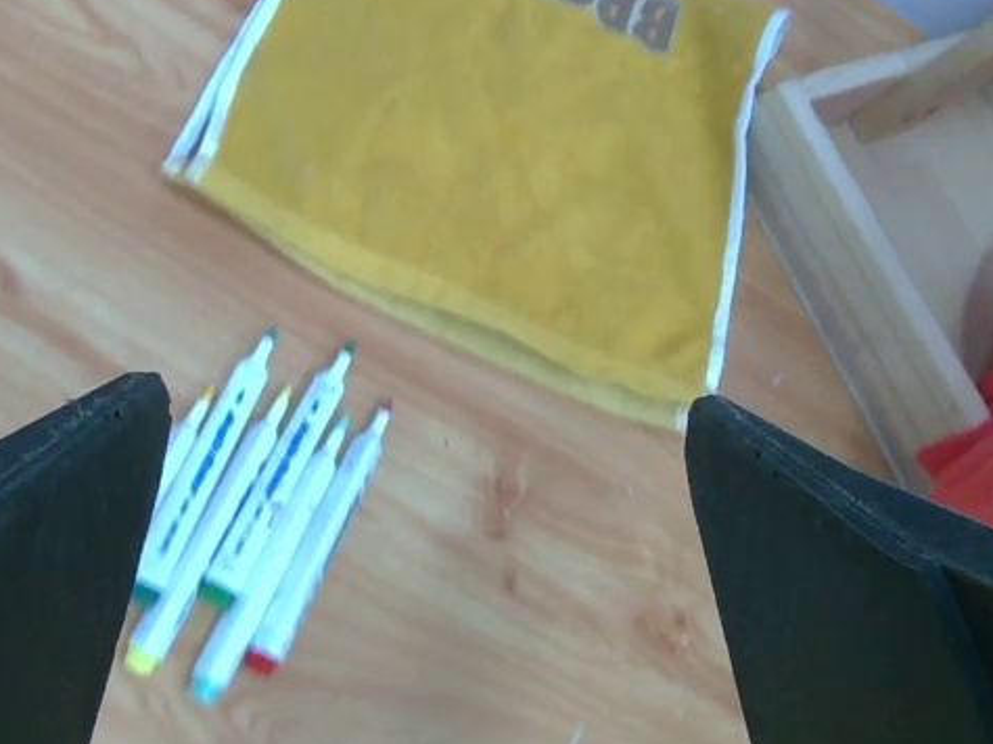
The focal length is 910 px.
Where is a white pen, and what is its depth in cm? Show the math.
Location: (243, 546)
Opposite edges: (215, 603), (345, 345)
Span in the image = sqrt((345 - 215)^2 + (603 - 345)^2) = 289 px
True span ≈ 10.7 cm
Depth = focal length * true span / span in the image = 910 * 10.7 / 289 = 33.7 cm
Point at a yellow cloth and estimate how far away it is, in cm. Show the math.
Location: (469, 120)
Opposite edges: (257, 3), (739, 236)
Span in the image = sqrt((739 - 257)^2 + (236 - 3)^2) = 535 px
True span ≈ 25.4 cm
Depth = focal length * true span / span in the image = 910 * 25.4 / 535 = 43.2 cm
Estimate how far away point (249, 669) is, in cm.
31.5
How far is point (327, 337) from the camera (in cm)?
36.8
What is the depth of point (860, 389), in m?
0.44
